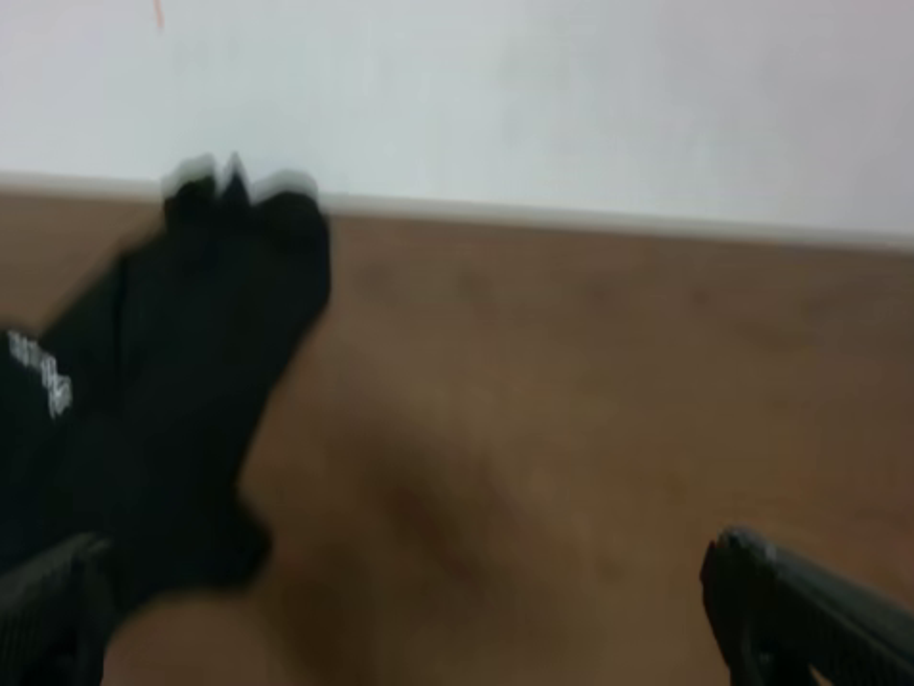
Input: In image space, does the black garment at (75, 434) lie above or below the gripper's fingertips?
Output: In the photo, the black garment at (75, 434) is above the gripper's fingertips.
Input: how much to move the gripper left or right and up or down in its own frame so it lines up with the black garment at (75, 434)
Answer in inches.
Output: Shift 8.4 in left and 5.9 in down.
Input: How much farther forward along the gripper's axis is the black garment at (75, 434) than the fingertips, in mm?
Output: 253 mm.
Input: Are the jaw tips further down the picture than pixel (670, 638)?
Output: No.
